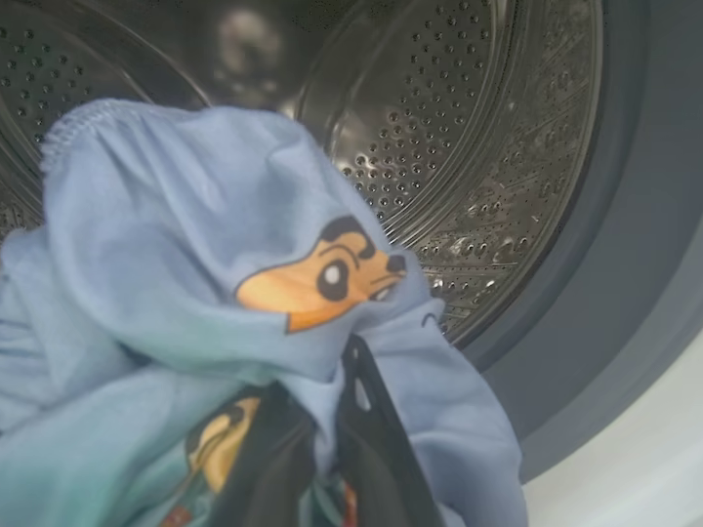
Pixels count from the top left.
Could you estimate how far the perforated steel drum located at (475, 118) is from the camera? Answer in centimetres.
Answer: Roughly 50.0 cm
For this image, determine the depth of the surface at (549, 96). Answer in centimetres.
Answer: Roughly 41.3 cm
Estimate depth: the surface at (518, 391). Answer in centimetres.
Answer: Roughly 21.2 cm
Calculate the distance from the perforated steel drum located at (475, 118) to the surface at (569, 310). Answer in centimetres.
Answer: Roughly 33.9 cm
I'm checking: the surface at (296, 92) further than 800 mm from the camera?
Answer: Nope
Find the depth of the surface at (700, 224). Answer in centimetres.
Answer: Roughly 14.4 cm
